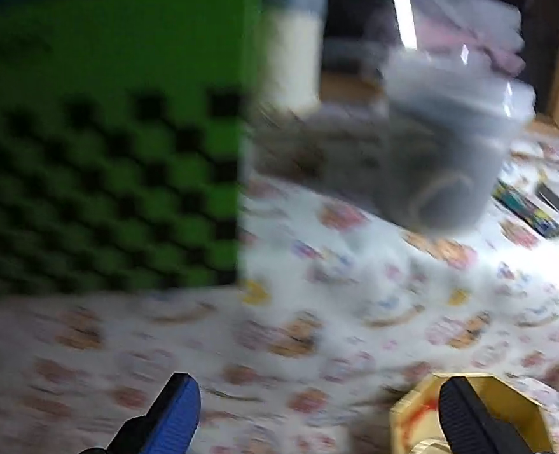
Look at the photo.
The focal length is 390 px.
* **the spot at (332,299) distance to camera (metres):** 0.22
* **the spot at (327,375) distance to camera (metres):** 0.25
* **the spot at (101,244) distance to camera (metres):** 0.16
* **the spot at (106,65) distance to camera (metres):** 0.12
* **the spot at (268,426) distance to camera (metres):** 0.26
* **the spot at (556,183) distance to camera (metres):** 0.31
